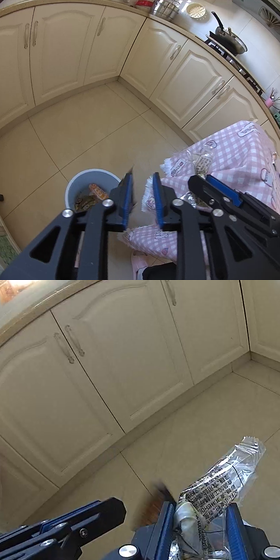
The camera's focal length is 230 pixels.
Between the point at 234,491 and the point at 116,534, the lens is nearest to the point at 234,491.
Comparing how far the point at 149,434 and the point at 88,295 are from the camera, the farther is the point at 149,434.
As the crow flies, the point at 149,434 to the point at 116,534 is 527 mm.
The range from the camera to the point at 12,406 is 805 mm.
